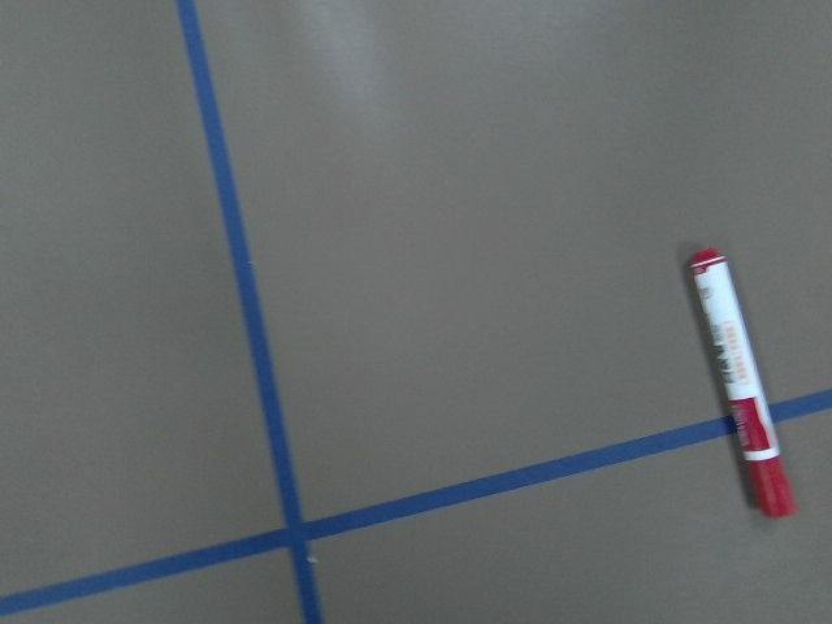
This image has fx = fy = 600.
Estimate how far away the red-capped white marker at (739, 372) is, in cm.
31.1
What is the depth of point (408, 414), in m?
0.321
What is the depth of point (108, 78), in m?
0.328
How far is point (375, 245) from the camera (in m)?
0.326
